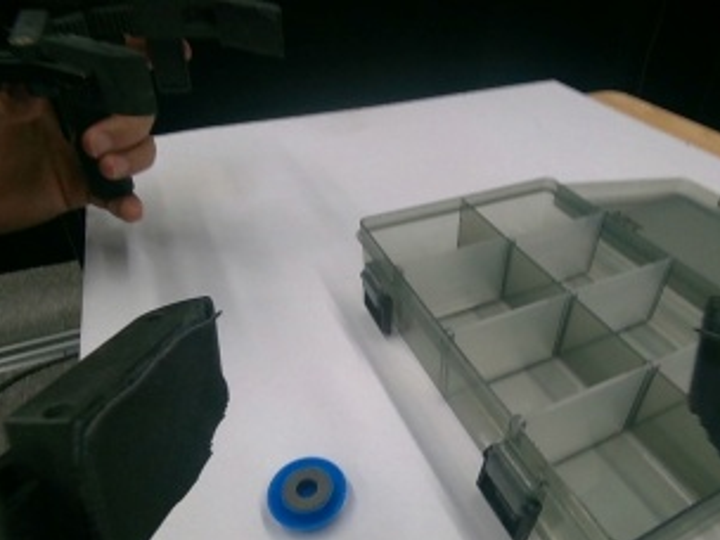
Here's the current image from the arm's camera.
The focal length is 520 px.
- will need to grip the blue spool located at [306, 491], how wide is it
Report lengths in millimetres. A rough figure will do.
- About 27 mm.
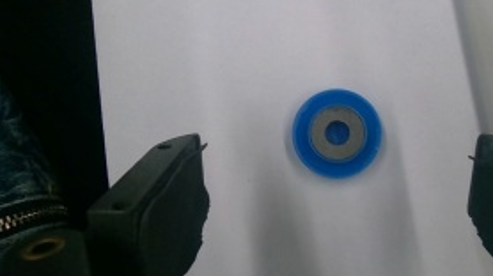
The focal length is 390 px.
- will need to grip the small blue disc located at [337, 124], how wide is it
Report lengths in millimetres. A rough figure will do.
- About 28 mm.
